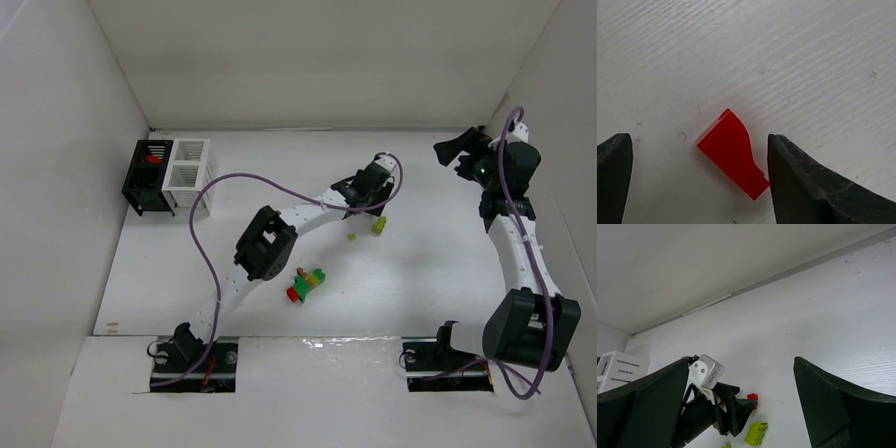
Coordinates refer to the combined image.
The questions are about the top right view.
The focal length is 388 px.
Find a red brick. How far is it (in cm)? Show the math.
Position in the image: (734, 154)
Edge pixels: (723, 172), (752, 143)
Span in the image = √((752 - 723)² + (172 - 143)²) = 41 px
Physical span ≈ 1.6 cm
Depth = focal length · physical span / span in the image = 388 · 1.6 / 41 = 15.1 cm
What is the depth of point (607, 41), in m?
0.16
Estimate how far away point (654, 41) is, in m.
0.16
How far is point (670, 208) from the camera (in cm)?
16.5
